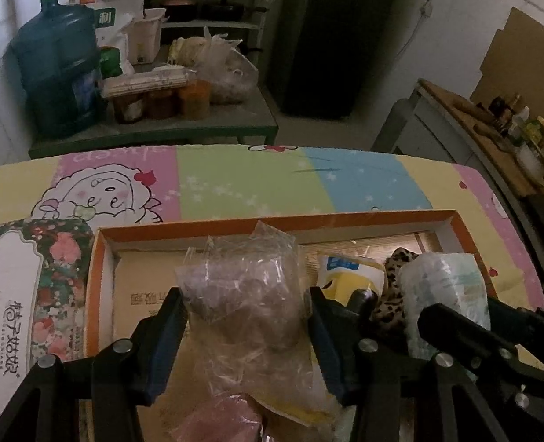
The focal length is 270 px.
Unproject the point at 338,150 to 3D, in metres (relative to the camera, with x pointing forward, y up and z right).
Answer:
(0.283, 0.076, 0.073)

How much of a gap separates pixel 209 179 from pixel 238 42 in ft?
2.37

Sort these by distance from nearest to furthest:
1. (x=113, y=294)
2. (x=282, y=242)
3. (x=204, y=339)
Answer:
(x=204, y=339) → (x=282, y=242) → (x=113, y=294)

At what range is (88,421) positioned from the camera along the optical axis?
0.07 m

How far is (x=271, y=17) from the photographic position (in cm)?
147.4

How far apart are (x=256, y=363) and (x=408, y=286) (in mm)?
82

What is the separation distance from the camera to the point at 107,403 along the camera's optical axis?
4.6 centimetres

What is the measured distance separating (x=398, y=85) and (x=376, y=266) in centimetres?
186.2

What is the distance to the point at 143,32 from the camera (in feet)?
2.64

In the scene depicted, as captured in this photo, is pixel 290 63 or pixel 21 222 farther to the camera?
pixel 290 63

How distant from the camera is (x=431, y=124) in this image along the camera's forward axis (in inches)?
33.38

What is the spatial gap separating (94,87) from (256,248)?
31.23 inches

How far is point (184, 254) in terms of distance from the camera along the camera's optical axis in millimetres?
167

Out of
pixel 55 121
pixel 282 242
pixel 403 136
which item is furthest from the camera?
pixel 403 136

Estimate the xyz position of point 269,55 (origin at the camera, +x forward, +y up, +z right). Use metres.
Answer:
(1.722, 1.213, 0.009)

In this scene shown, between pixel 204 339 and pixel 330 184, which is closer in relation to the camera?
pixel 204 339

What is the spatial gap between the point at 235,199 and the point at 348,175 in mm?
121

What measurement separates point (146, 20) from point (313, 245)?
1.12m

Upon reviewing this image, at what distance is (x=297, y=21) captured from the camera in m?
1.29

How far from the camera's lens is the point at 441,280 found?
10.7 cm

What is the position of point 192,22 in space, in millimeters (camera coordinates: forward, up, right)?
(1255, 1206, -446)

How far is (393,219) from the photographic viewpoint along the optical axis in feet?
0.65

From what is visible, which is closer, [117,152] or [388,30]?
[117,152]
